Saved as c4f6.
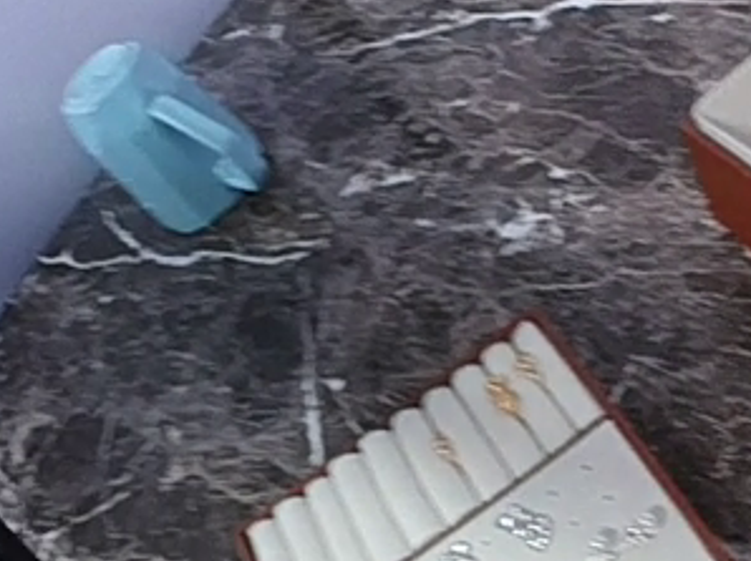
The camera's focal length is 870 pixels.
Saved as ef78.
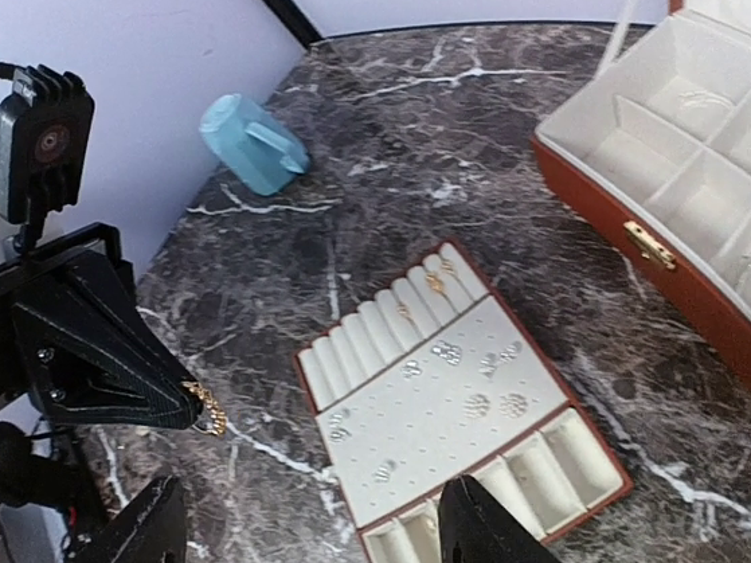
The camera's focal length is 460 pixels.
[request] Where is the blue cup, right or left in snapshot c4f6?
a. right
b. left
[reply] b.
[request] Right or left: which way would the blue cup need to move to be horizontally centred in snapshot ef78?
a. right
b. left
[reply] a.
